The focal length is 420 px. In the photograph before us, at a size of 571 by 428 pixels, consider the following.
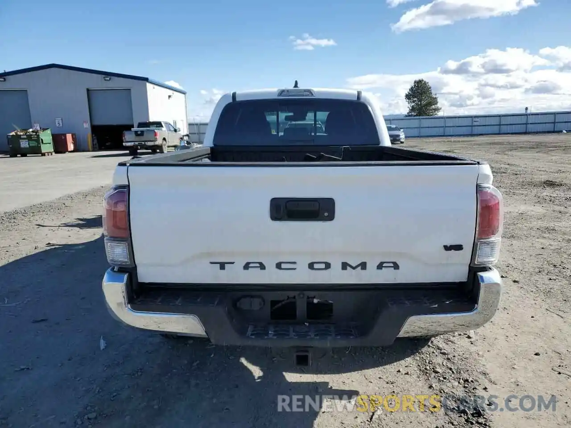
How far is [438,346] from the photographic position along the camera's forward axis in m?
3.43

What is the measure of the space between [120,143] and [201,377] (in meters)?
34.5

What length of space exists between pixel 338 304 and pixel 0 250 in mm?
5803

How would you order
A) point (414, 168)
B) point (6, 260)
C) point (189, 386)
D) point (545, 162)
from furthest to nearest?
point (545, 162) → point (6, 260) → point (189, 386) → point (414, 168)

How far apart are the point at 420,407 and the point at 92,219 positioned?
23.9 feet

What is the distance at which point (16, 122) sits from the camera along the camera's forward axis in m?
31.8

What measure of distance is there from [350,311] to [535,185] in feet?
36.8

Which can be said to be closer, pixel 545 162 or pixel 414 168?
pixel 414 168

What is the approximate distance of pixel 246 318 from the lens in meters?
2.58

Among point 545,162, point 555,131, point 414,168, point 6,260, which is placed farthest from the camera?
point 555,131

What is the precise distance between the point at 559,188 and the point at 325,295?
10.9 metres

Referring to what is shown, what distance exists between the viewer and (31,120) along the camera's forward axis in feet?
104

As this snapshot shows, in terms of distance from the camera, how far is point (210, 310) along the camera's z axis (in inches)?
93.2

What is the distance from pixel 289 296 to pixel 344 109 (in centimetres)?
277

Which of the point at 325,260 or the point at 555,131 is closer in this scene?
the point at 325,260

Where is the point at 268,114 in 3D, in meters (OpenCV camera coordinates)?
(-0.19, -1.12, 4.68)

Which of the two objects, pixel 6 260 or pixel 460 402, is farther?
pixel 6 260

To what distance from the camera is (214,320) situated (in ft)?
7.82

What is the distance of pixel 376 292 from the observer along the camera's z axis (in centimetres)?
249

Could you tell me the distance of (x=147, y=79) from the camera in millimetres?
31594

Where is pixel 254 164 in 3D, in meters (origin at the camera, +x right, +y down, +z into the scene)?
(-0.18, -0.28, 2.35)

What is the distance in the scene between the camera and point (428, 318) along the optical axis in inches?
93.1

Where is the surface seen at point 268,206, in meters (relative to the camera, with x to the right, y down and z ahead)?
(-0.09, -0.04, 2.34)
